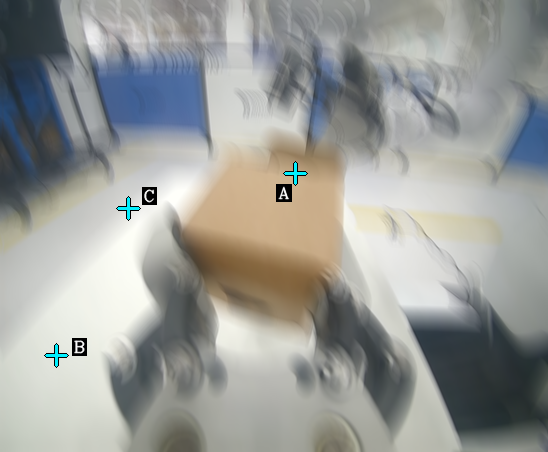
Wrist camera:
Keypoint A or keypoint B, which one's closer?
keypoint A
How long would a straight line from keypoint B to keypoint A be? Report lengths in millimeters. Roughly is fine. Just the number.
373
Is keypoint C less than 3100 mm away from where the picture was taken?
yes
